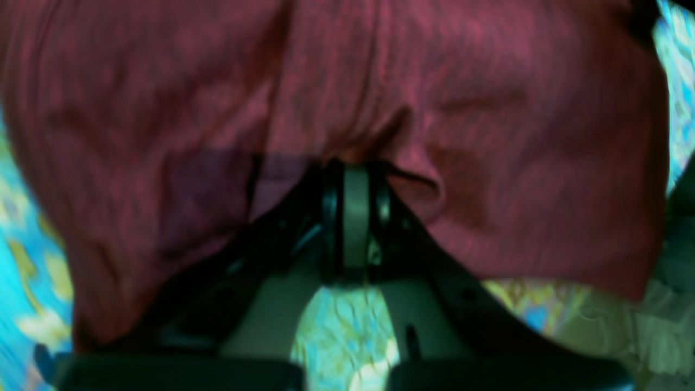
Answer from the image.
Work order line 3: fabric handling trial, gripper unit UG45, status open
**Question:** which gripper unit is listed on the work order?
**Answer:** UG45

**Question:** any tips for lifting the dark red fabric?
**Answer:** Pinch a fold firmly, lift slowly

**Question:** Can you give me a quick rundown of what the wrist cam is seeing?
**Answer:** A dark red piece of fabric fills most of the view, bunched up around the tips of a dark gripper. Under it is a light blue surface with a yellow and white floral-looking pattern. The image is fairly blurry and the middle is in shadow.

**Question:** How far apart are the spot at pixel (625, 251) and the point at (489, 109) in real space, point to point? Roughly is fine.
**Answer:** 0.14 m.

